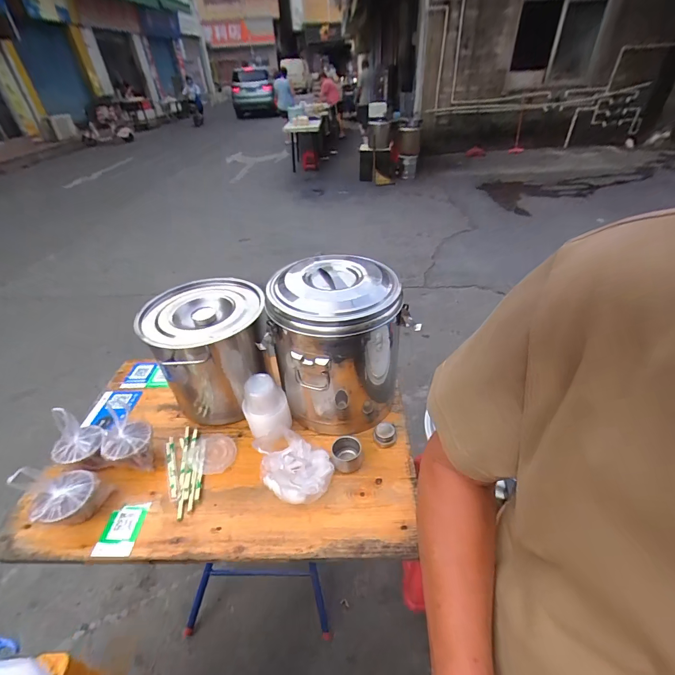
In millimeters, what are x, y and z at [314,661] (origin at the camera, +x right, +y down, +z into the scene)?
(-74, 1061, 1130)

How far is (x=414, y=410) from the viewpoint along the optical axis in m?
1.932

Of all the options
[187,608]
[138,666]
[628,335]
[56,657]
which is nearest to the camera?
[628,335]

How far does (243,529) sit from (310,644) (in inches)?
29.84

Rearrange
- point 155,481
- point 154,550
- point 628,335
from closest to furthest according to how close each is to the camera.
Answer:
1. point 628,335
2. point 154,550
3. point 155,481

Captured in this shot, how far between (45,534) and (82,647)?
2.633 ft

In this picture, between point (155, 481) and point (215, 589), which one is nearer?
point (155, 481)

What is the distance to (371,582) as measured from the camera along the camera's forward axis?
126.4 centimetres

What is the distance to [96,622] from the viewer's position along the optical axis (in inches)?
47.97

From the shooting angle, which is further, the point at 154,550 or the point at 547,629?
the point at 154,550

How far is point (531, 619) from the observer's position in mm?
297

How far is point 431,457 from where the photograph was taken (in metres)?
0.415

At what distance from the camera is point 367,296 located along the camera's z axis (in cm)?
74.4

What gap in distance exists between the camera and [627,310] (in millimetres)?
190

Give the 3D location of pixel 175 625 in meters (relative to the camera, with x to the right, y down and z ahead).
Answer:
(-0.591, 1.054, 1.264)

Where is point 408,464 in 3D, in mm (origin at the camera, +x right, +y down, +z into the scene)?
(176, 313, 851)

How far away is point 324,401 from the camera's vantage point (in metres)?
1.017

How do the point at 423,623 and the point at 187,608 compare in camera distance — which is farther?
the point at 187,608

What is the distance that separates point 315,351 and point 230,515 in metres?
0.409

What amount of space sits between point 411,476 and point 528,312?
667mm

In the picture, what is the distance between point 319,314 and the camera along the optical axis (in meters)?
0.717

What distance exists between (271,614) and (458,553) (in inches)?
47.26

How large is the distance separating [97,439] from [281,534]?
51.8cm
